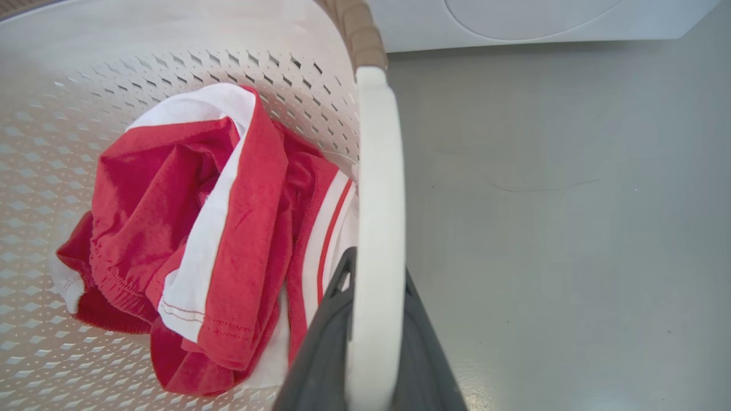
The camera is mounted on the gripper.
1. Work out how far the spot at pixel (477,98) is from the camera's viewpoint. In cm, please. Don't use digits.
twenty-two centimetres
2. Work out how far the spot at pixel (428,20) is from the camera's viewpoint. In cm, please. Don't use digits.
eighteen centimetres
3. Work out how far the spot at pixel (429,281) is from the camera's viewpoint. In cm, please. Don't use digits.
twenty-one centimetres
4. Work out how far the spot at pixel (112,159) is from the camera's viewpoint. In cm, please. Don't use digits.
sixteen centimetres
5. Work out how far the spot at pixel (140,179) is from the camera's viewpoint. In cm, please. Don't use digits.
sixteen centimetres
6. Work out how far the spot at pixel (602,359) is from the camera's viewpoint. In cm, please. Don't use digits.
eighteen centimetres
7. What's the range from the camera to the spot at pixel (506,315)? In cm, please. Don't use digits.
twenty centimetres
8. How far apart are the spot at pixel (477,98) and the spot at pixel (429,281) in real space, point to point? In cm, please. Don't use digits.
fifteen centimetres
